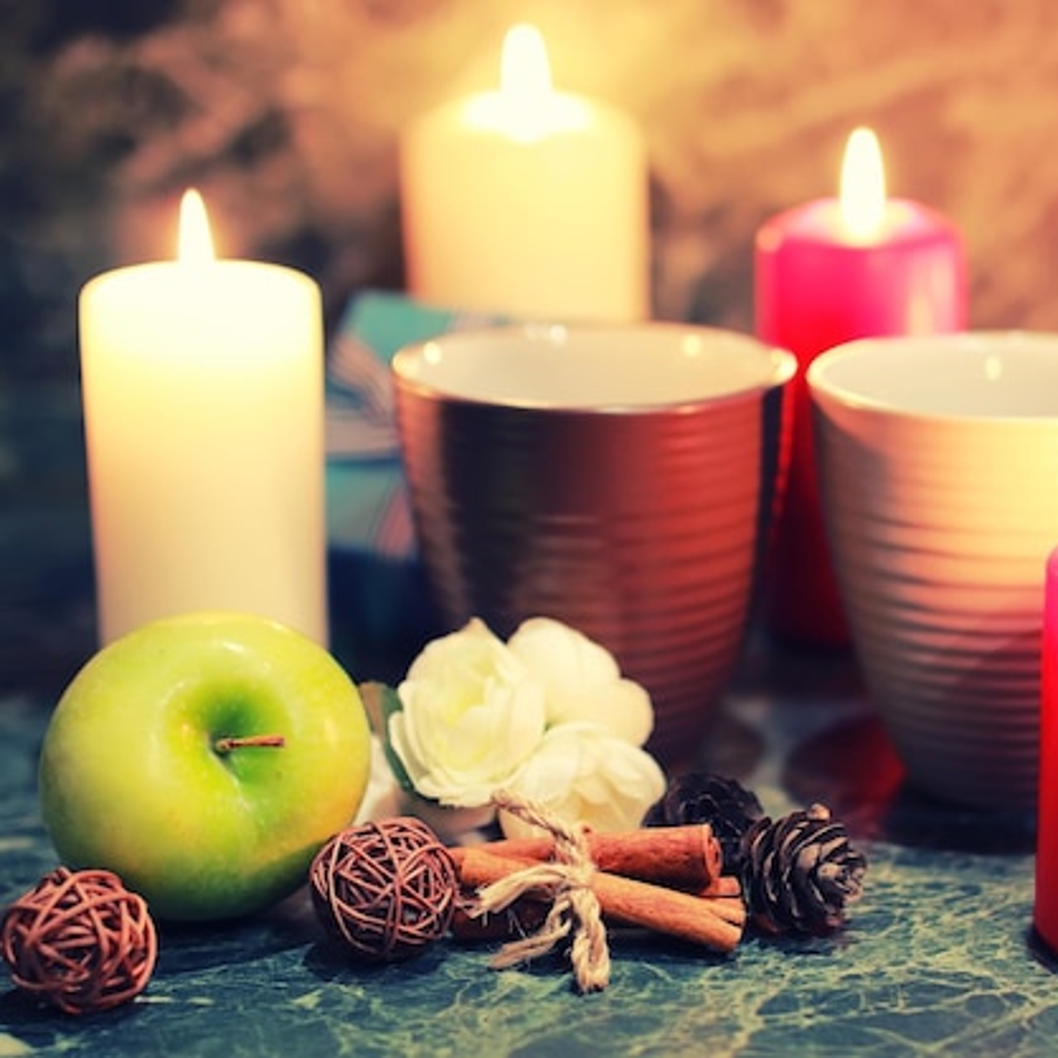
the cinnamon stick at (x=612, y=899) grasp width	1.0 centimeters
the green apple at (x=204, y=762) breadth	7.9 centimeters
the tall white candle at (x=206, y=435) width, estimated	6.0 centimeters
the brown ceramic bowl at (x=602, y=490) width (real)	10.1 centimeters
